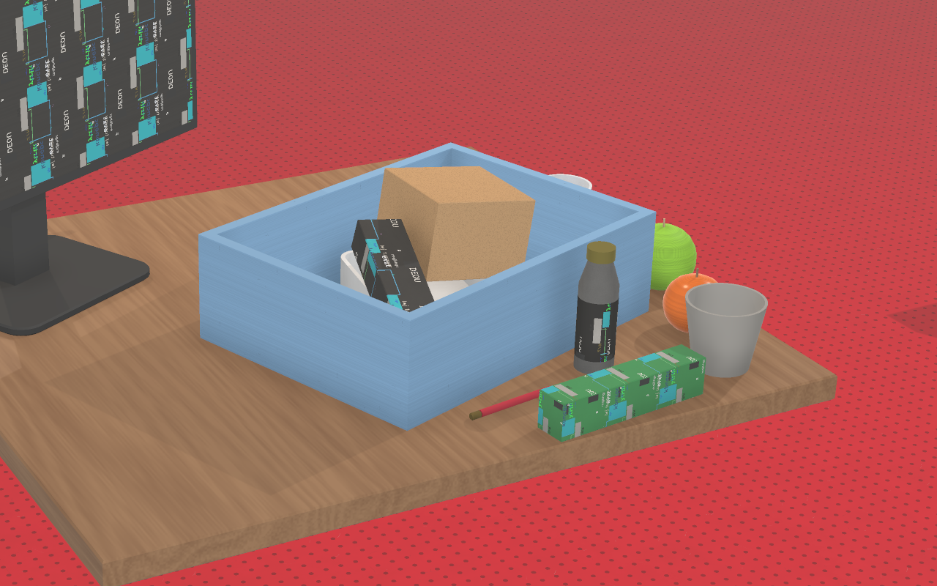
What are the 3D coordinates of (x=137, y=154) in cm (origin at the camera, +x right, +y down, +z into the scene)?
(-70.4, -29.5, 451.0)

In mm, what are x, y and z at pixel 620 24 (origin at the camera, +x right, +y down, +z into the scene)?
(393, -695, 5492)

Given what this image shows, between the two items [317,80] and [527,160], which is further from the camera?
[317,80]

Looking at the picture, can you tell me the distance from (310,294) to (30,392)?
30.0 cm

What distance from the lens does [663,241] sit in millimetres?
2384

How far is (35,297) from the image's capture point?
2.322 meters

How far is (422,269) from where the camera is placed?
7.407ft

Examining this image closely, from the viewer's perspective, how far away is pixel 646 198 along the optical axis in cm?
438.0

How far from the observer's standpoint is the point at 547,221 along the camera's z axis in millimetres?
2414

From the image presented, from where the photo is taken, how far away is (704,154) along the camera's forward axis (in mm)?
4634

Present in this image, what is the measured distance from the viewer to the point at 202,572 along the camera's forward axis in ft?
9.865

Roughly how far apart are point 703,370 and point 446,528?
3.412 feet

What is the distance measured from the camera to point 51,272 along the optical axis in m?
2.386

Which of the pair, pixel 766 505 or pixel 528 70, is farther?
pixel 528 70

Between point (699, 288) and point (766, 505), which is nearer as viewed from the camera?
point (699, 288)

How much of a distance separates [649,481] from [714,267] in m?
0.866

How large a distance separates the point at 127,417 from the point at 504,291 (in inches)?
15.66
